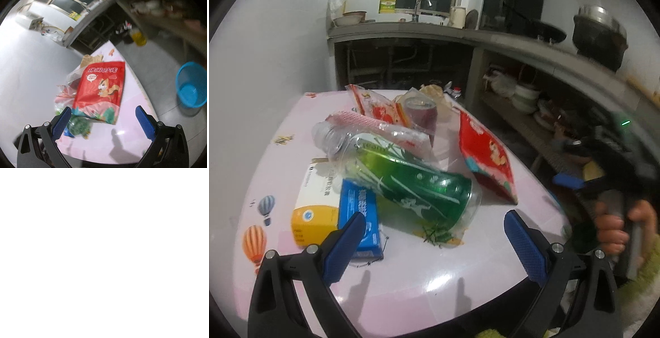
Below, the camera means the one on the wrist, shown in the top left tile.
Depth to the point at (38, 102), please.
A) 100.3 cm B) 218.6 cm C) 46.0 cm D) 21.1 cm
C
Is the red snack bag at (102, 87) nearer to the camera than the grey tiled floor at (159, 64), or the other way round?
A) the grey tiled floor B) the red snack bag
B
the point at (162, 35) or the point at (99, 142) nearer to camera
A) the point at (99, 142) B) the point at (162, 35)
A
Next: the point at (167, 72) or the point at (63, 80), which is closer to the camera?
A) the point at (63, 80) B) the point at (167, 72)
B
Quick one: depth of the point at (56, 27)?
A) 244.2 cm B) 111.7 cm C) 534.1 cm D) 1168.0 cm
B
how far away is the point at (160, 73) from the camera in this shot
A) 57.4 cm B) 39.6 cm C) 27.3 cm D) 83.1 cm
A
